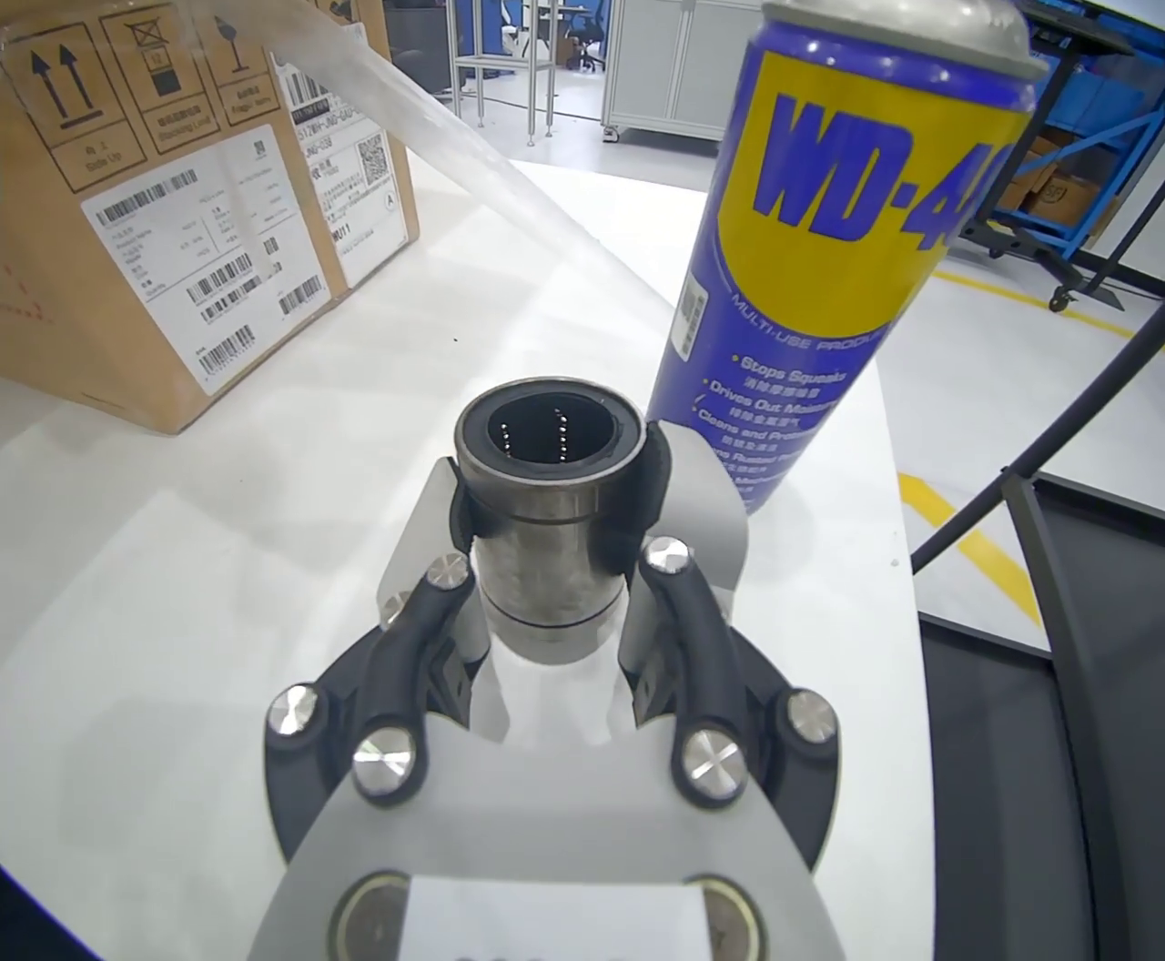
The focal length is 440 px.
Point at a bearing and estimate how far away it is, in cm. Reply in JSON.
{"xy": [549, 508], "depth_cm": 9.7}
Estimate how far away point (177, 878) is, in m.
0.108
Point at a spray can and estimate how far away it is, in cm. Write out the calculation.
Location: (821, 271)
Endpoints: (717, 163), (922, 285)
Size in pixels = sqrt((922 - 717)^2 + (285 - 163)^2) = 239 px
True size: about 6.1 cm
Distance = focal length * true size / size in pixels = 440 * 6.1 / 239 = 11.2 cm
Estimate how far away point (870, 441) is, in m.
0.216
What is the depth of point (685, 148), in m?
2.988
